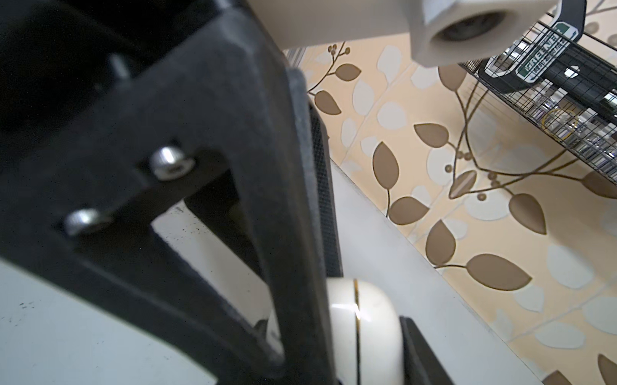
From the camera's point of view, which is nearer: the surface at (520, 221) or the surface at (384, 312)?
The surface at (384, 312).
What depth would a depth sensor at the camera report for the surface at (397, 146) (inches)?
Approximately 24.8 inches.
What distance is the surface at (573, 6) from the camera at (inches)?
Approximately 11.7 inches.
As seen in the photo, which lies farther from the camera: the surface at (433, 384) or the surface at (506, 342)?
The surface at (506, 342).
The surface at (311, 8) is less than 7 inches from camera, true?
Yes.
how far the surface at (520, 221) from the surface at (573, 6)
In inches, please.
Approximately 13.7 inches.
